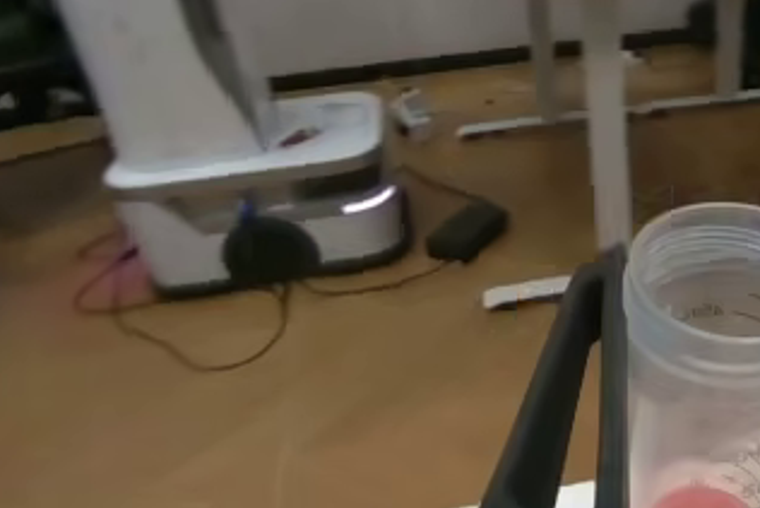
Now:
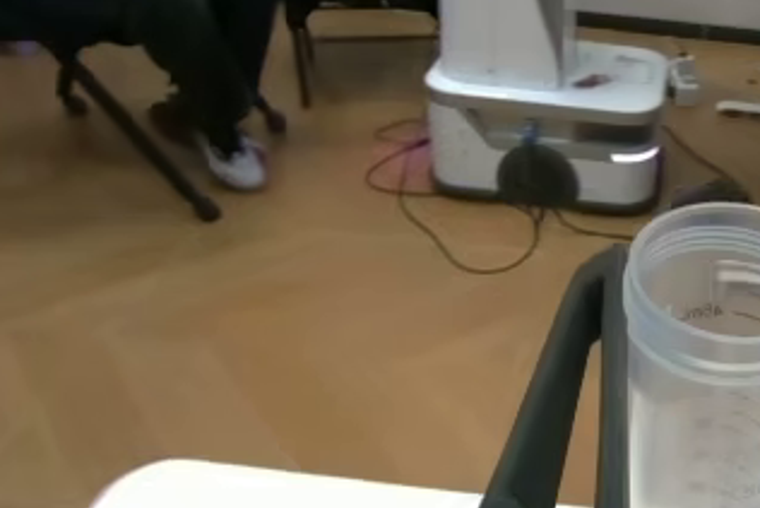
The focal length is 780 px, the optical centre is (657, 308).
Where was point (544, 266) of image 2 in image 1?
[300, 341]
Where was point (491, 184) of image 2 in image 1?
[219, 272]
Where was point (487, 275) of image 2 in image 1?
[235, 370]
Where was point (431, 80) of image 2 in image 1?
[113, 178]
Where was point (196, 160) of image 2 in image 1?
out of view
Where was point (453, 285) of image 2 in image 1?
[197, 391]
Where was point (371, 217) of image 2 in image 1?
[85, 347]
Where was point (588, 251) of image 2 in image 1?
[345, 313]
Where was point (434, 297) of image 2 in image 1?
[175, 411]
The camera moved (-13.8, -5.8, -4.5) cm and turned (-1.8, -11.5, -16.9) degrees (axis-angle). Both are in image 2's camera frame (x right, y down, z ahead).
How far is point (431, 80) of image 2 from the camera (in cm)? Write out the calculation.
In image 1: (113, 178)
Lens distortion: too large to triangulate
Depth ≈ 181.5 cm
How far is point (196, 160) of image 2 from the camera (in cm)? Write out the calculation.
In image 1: out of view, so can't triangulate
Depth ≈ 198.5 cm
